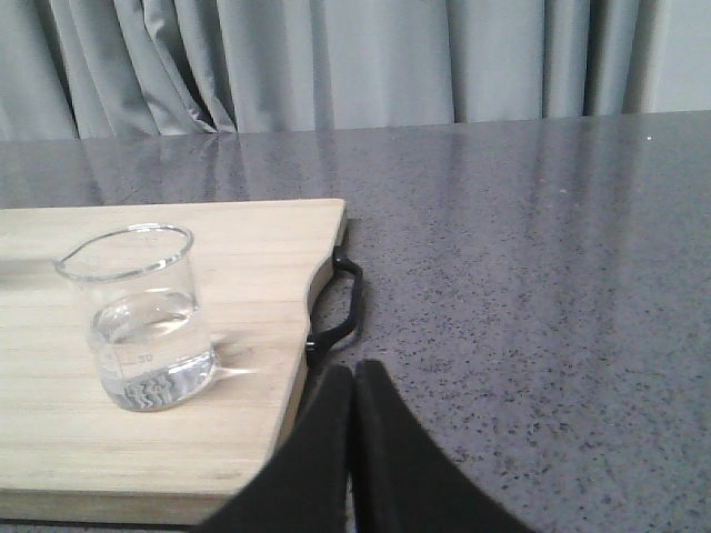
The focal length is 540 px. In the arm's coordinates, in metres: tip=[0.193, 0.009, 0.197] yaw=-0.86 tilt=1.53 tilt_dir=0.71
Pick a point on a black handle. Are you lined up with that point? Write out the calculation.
Black handle: pixel (358, 301)
Spot straight below the gripper: below the picture
Error right in the picture ≈ -0.006 m
Error up in the picture ≈ 0.170 m
Picture right, in the arm's axes = (cos(yaw), sin(yaw)) = (cos(-0.86), sin(-0.86)) = (0.652, -0.758)
Picture up, in the arm's axes = (-sin(yaw), cos(yaw)) = (0.758, 0.652)
Move = error right · picture right + error up · picture up = -0.006 · (0.652, -0.758) + 0.170 · (0.758, 0.652) = (0.125, 0.115) m
Target = tip + move = (0.193, 0.009) + (0.125, 0.115) = (0.318, 0.124) m
Distance to move = √(0.125² + 0.115²) = 0.170 m
Lined up (within 0.02 m)? 0.170 ≥ 0.02, so no
